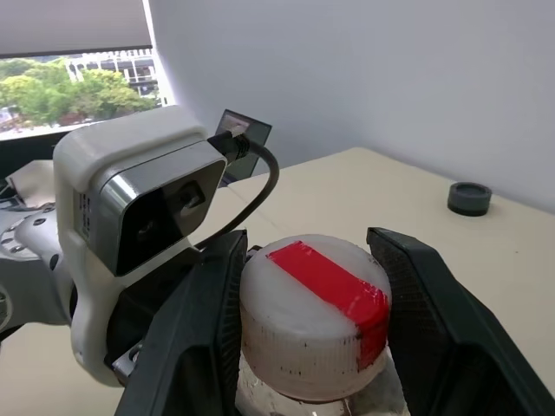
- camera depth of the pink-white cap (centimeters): 7.8
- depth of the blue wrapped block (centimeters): blue wrapped block not found
